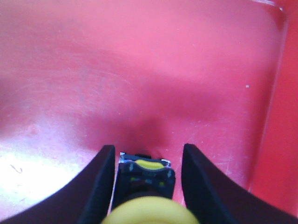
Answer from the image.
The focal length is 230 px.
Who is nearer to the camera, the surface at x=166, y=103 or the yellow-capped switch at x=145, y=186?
The yellow-capped switch at x=145, y=186.

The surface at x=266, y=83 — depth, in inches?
6.0 in.

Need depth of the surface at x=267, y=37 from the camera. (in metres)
0.154 m.

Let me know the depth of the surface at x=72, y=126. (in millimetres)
151 mm.

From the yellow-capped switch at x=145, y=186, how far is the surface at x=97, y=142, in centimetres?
5.8 cm.

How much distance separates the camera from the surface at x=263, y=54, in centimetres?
15.4 cm.

